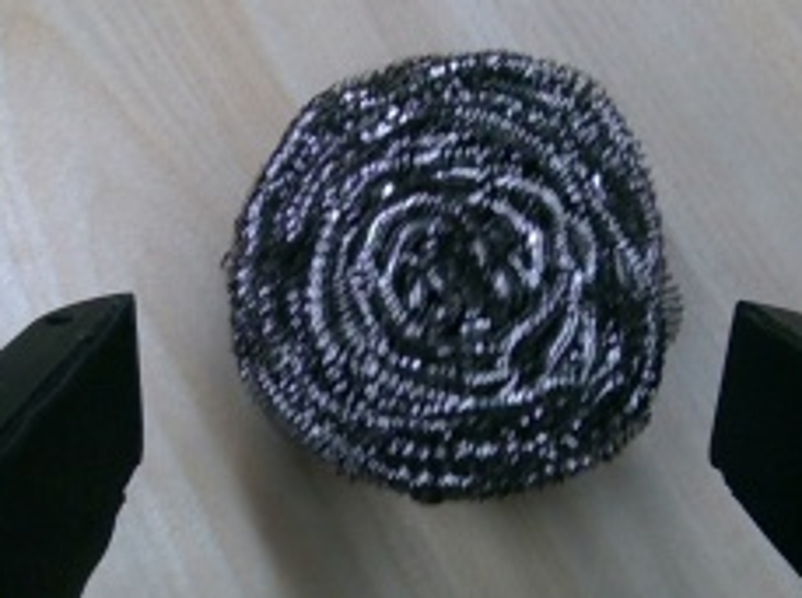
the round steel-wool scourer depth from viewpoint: 3.6 inches
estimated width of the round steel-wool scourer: 2.1 inches
